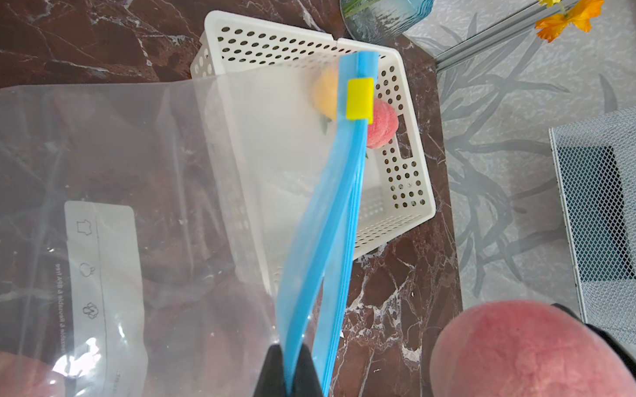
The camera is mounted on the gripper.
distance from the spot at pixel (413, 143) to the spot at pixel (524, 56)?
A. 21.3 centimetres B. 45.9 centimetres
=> B
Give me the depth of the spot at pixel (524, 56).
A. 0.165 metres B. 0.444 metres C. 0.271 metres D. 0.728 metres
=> D
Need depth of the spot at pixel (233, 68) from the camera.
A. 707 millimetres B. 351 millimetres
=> B
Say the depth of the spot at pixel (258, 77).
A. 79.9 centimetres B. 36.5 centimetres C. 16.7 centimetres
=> B
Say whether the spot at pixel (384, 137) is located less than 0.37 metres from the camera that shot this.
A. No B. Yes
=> A
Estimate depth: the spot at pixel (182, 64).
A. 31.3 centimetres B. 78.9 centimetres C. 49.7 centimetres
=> A
